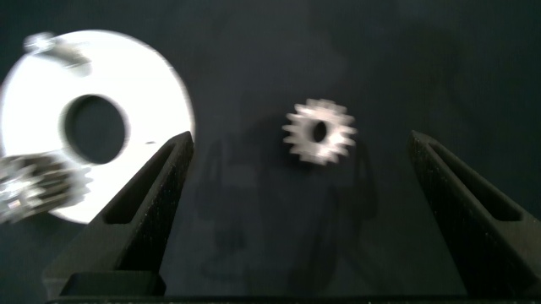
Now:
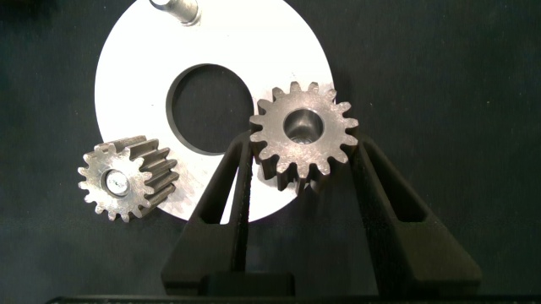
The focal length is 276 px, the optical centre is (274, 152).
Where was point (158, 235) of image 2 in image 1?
[59, 243]
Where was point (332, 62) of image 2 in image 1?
[191, 88]
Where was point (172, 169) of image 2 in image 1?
[65, 179]
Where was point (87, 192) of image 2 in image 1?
out of view
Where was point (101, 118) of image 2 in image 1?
[2, 142]
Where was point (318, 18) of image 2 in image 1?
[174, 57]
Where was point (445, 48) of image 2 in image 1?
[267, 73]
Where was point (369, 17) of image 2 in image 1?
[211, 55]
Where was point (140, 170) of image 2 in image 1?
[27, 177]
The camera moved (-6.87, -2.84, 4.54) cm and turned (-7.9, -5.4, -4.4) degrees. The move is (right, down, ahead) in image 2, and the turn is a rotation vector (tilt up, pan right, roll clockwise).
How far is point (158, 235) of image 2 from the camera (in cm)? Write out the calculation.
Same point in image 1: (59, 243)
Lens distortion: small
Without the rotation = (59, 243) rotated by (7.9, 5.4, 4.4) degrees = (99, 184)
Disparity in x = 99 − 158 = -59 px
Pixels from centre = 99 − 274 = -175 px
Depth = (focal length × move right − pixels from centre × move ahead) ÷ disparity = (276 × (-6.87) − (-175) × 4.54) ÷ (-59) = (-1896.12 − (-794.5)) ÷ (-59) = -1101.62 ÷ (-59) = 18.7 cm
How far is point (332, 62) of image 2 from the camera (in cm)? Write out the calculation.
Same point in image 1: (191, 88)
Lens distortion: small
Without the rotation = (191, 88) rotated by (7.9, 5.4, 4.4) degrees = (222, 43)
Disparity in x = 222 − 332 = -110 px
Pixels from centre = 222 − 274 = -52 px
Depth = (focal length × move right − pixels from centre × move ahead) ÷ disparity = (276 × (-6.87) − (-52) × 4.54) ÷ (-110) = (-1896.12 − (-236.08)) ÷ (-110) = -1660.04 ÷ (-110) = 15.1 cm
